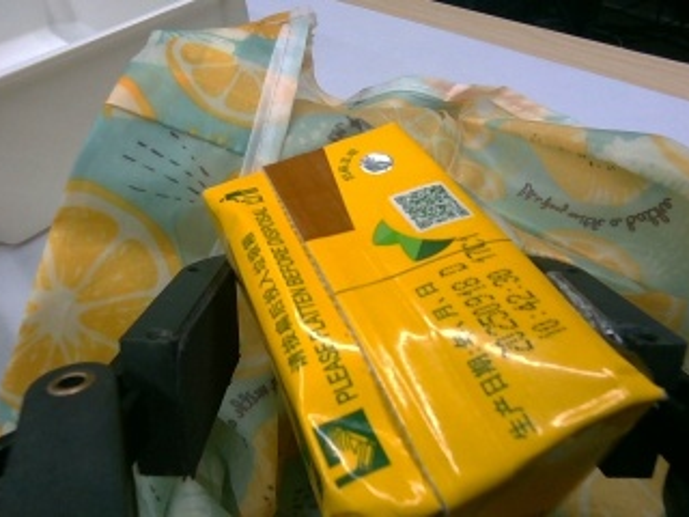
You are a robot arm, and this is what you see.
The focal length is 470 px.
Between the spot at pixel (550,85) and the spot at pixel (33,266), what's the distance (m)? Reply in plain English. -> As the crow flies, the spot at pixel (550,85) to the spot at pixel (33,266) is 0.322 meters.
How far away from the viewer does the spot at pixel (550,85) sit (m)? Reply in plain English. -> In this image, the depth of the spot at pixel (550,85) is roughly 0.309 meters.
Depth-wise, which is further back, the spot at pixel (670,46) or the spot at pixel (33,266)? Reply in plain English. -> In this photo, of the spot at pixel (670,46) and the spot at pixel (33,266), the more distant one is the spot at pixel (670,46).
